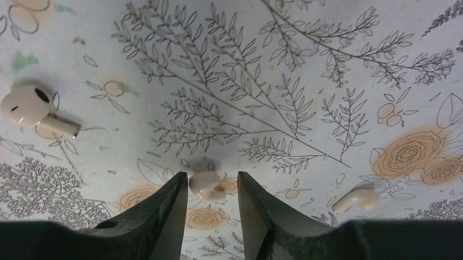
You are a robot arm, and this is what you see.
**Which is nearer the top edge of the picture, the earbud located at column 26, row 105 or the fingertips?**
the earbud located at column 26, row 105

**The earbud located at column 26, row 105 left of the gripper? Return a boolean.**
true

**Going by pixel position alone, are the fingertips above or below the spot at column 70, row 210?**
above

